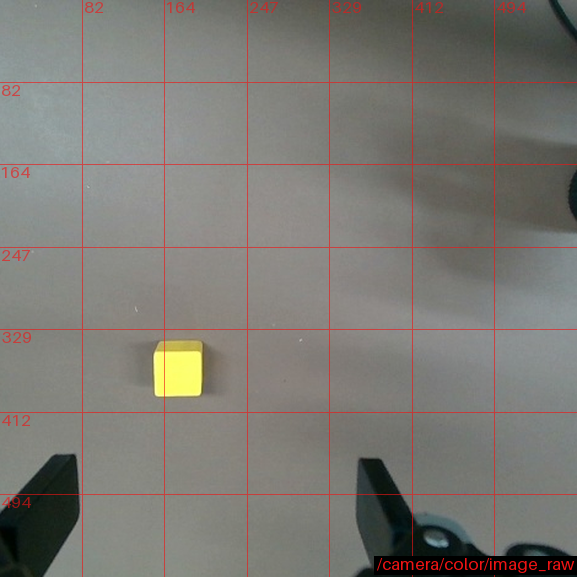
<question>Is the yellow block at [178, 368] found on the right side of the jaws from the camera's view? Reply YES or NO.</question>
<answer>NO</answer>
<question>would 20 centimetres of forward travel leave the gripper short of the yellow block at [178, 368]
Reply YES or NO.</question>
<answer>YES</answer>
